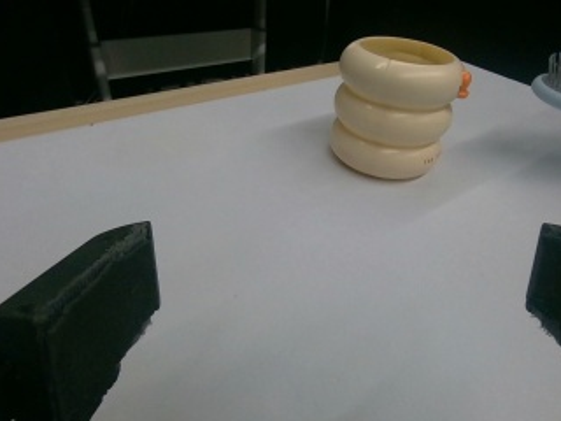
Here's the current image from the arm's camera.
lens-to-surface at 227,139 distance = 36.9cm
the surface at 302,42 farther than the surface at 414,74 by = 194.8cm
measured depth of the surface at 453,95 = 28.4cm
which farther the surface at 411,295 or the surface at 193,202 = the surface at 193,202
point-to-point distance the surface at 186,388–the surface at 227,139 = 24.1cm
